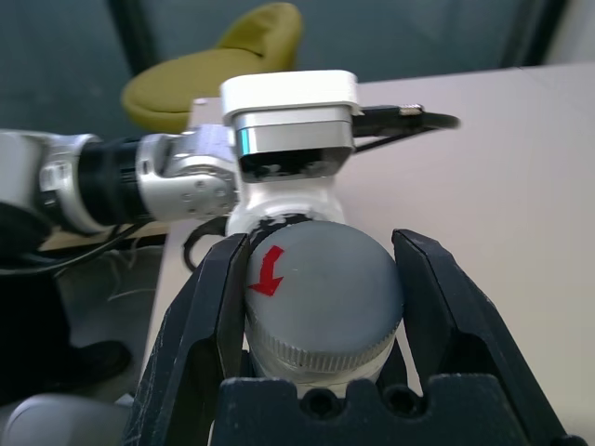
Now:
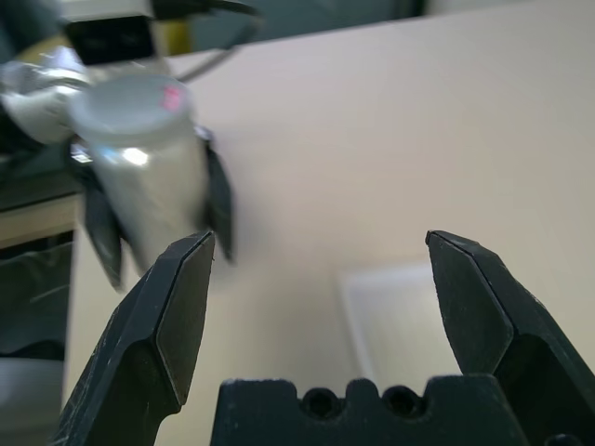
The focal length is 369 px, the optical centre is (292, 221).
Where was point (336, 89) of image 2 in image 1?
[460, 149]
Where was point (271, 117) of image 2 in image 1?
[385, 176]
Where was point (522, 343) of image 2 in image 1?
on the gripper
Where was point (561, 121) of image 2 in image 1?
out of view
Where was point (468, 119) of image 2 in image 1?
out of view
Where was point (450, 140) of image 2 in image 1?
out of view
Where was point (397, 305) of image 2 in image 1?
out of view
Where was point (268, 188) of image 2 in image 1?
hidden
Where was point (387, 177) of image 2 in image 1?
[530, 278]
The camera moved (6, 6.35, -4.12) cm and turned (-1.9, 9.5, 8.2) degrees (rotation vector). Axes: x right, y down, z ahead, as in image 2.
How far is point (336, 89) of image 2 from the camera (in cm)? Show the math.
Match in image 1: (460, 149)
Lens distortion: small
Corrected for the turn = (460, 149) rotated by (1.9, -9.5, -8.2) degrees = (380, 123)
Disparity in x = 380 - 336 = 44 px
Pixels from centre = 380 - 292 = 88 px
Depth = (focal length × move right - pixels from centre × move ahead) / disparity = (369 × 6 - 88 × (-4.12)) / 44 = (2214 - (-362.56)) / 44 = 2576.56 / 44 = 58.6 cm
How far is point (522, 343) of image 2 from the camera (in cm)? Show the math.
Match in image 1: it moves with the camera, so can't triangulate
Depth ≈ 7.5 cm
